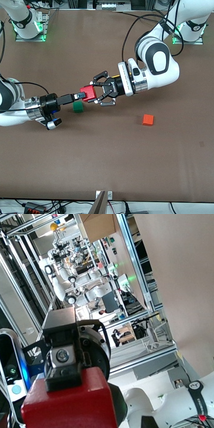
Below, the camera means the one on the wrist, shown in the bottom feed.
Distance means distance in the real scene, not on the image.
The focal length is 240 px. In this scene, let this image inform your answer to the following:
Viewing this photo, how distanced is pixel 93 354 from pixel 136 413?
64.6 centimetres

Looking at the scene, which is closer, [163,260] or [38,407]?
[38,407]

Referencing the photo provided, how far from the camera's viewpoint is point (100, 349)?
28.6cm

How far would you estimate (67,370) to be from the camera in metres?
0.17

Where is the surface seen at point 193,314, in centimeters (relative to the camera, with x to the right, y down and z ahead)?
(35.1, -2.3, 100.2)

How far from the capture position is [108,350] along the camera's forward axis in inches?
12.40

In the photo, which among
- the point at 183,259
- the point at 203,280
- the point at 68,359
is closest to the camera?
the point at 68,359

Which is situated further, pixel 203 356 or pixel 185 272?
pixel 203 356

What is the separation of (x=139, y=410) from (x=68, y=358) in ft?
2.46

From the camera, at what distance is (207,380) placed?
86.6 centimetres

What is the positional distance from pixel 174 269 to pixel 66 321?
90.4 centimetres

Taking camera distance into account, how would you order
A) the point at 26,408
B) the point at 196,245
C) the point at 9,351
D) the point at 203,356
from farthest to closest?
the point at 203,356 → the point at 196,245 → the point at 9,351 → the point at 26,408

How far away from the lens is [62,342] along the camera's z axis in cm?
19.3

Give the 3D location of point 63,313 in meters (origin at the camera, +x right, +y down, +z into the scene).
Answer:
(-0.041, -0.007, 0.227)

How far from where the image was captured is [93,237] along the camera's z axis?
6.732 ft

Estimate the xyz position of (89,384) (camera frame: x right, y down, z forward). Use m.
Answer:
(-0.012, 0.044, 0.164)

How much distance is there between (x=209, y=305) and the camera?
2.650 ft

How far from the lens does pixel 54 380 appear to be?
163 mm

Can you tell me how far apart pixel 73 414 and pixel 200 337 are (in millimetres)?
966

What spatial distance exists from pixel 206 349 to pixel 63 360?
0.94m

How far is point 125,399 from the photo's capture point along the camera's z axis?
0.92m

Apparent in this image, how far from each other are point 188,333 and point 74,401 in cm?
111.3

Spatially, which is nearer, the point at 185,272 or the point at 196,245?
the point at 196,245
